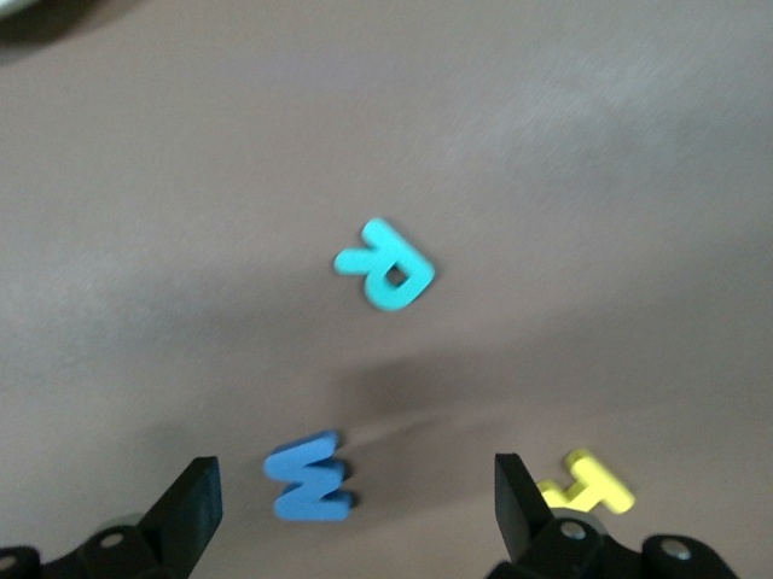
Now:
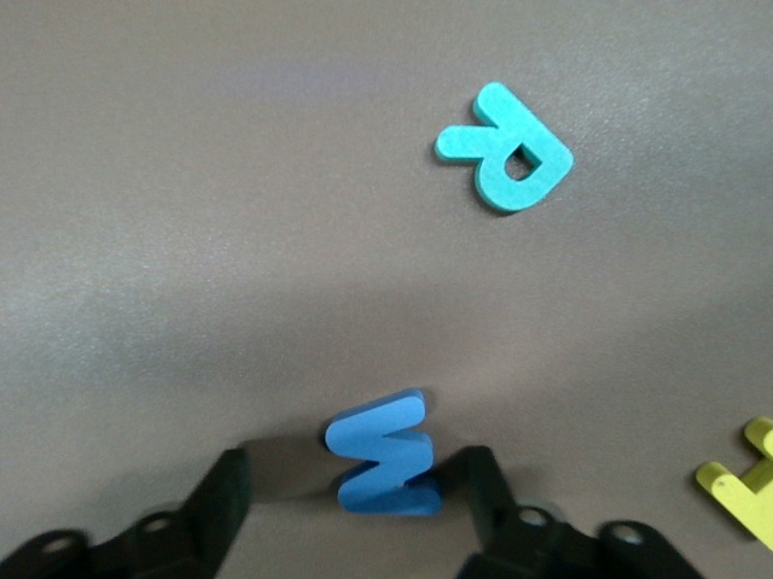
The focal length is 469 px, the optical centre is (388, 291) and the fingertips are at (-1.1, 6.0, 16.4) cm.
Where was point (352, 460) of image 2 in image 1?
[282, 482]
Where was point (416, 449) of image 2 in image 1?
[329, 474]
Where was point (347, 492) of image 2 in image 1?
[280, 504]
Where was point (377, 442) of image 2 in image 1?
[300, 469]
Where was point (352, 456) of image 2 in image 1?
[282, 480]
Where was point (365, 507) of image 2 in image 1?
[293, 514]
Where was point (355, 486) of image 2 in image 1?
[285, 500]
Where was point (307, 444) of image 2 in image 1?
[251, 470]
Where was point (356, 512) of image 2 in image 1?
[287, 517]
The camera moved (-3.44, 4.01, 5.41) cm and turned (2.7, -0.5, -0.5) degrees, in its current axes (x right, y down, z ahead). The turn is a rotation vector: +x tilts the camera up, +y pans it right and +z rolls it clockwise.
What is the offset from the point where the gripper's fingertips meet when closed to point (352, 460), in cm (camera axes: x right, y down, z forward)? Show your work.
Match in image 1: (282, 482)
Lens distortion: small
Without the rotation = (282, 482) rotated by (-2.7, 0.5, 0.5) degrees = (282, 507)
Parallax in x = 282 - 352 = -70 px
Pixels from centre = 282 - 388 = -106 px
Depth = (focal length * move right - pixels from centre * move ahead) / parallax = (469 * (-3.44) - (-106) * 5.41) / (-70) = (-1613.36 - (-573.46)) / (-70) = -1039.9 / (-70) = 14.9 cm
Right of the camera = (x - centre x) * depth / focal length = (352 - 388) * 14.9 / 469 = -1.1 cm
Down from the camera = (y - centre y) * depth / focal length = (460 - 291) * 14.9 / 469 = 5.4 cm
Offset = (right, down, depth) - fingertips = (-1.1, 5.4, 14.9) - (-1.1, 6.0, 16.4) = (0.0, -0.6, -1.5) cm
If I closed now, would that point be between the fingertips? yes
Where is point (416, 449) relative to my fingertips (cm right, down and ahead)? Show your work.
Match in image 1: (329, 474)
Lens distortion: small
Without the rotation = (329, 474) rotated by (-2.7, 0.5, 0.5) degrees = (330, 499)
Parallax in x = 330 - 416 = -86 px
Pixels from centre = 330 - 388 = -58 px
Depth = (focal length * move right - pixels from centre * move ahead) / parallax = (469 * (-3.44) - (-58) * 5.41) / (-86) = (-1613.36 - (-313.78)) / (-86) = -1299.58 / (-86) = 15.1 cm
Right of the camera = (x - centre x) * depth / focal length = (416 - 388) * 15.1 / 469 = 0.9 cm
Down from the camera = (y - centre y) * depth / focal length = (449 - 291) * 15.1 / 469 = 5.1 cm
Offset = (right, down, depth) - fingertips = (0.9, 5.1, 15.1) - (-1.1, 6.0, 16.4) = (2.0, -0.9, -1.3) cm
If I closed now, would that point be between the fingertips? yes
